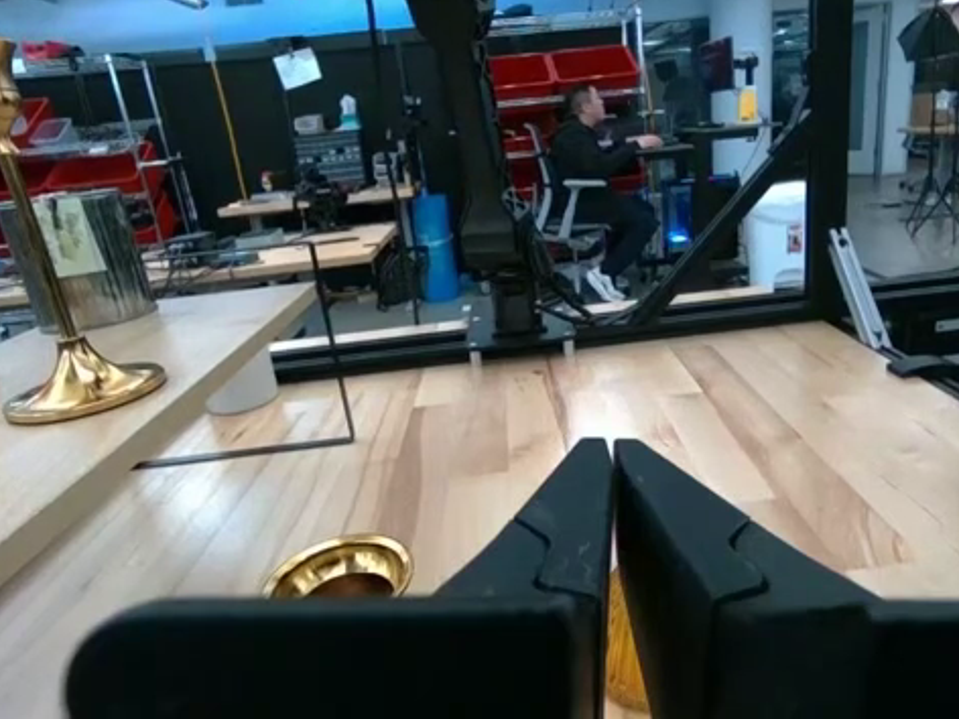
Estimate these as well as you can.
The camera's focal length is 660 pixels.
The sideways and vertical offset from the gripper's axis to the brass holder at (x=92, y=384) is 0.23 meters to the left and 0.06 meters down.
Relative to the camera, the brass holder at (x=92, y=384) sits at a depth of 0.32 meters.
